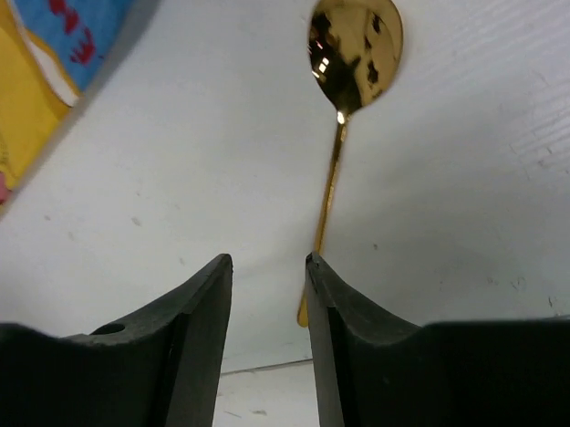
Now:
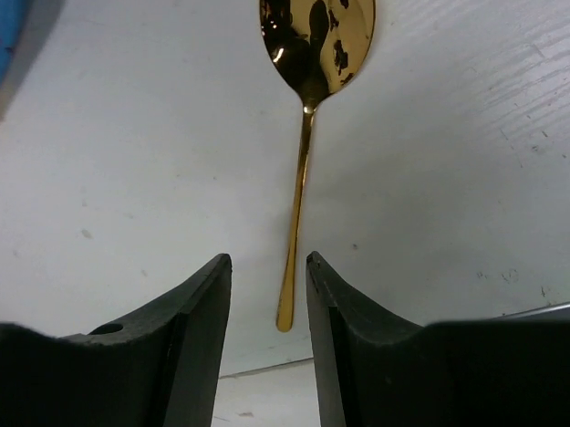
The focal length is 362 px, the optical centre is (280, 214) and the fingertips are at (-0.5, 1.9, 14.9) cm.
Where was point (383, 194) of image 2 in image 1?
[404, 199]
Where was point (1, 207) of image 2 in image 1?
[67, 193]
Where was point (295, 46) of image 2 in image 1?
[334, 64]
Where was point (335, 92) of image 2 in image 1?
[366, 105]
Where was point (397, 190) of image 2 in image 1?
[416, 196]
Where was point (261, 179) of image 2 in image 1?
[295, 180]
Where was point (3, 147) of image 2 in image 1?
[78, 139]
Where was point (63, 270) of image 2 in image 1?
[110, 255]
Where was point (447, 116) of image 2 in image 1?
[463, 130]
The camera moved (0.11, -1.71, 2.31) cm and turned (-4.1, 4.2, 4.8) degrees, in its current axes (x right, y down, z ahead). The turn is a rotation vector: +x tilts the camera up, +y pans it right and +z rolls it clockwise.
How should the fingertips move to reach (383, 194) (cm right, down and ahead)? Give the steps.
Match in image 1: (404, 199)
Lens distortion: small
Without the rotation = (404, 199) rotated by (4.1, -4.2, -4.8) degrees = (373, 164)
Parallax in y = 164 - 194 = -30 px
Pixels from centre = 164 - 214 = -50 px
Depth = (focal length * move down - pixels from centre * move ahead) / parallax = (362 * (-1.71) - (-50) * 2.31) / (-30) = (-619.02 - (-115.5)) / (-30) = -503.52 / (-30) = 16.8 cm
Right of the camera = (x - centre x) * depth / focal length = (383 - 280) * 16.8 / 362 = 4.8 cm
Down from the camera = (y - centre y) * depth / focal length = (194 - 214) * 16.8 / 362 = -0.9 cm
From the fingertips = (right, down, depth) - fingertips = (4.8, -0.9, 16.8) - (-0.5, 1.9, 14.9) = (5.3, -2.8, 1.9) cm
Between the fingers? no
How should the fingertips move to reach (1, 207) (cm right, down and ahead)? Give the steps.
Match in image 1: (67, 193)
Lens distortion: small
Without the rotation = (67, 193) rotated by (4.1, -4.2, -4.8) degrees = (26, 185)
Parallax in x = 26 - 1 = 25 px
Pixels from centre = 26 - 280 = -254 px
Depth = (focal length * move right - pixels from centre * move ahead) / parallax = (362 * 0.11 - (-254) * 2.31) / 25 = (39.82 - (-586.74)) / 25 = 626.56 / 25 = 25.1 cm
Right of the camera ≈ -19.7 cm
Down from the camera ≈ -0.5 cm
From the fingertips = (right, down, depth) - fingertips = (-19.7, -0.5, 25.1) - (-0.5, 1.9, 14.9) = (-19.2, -2.4, 10.2) cm
Between the fingers? no
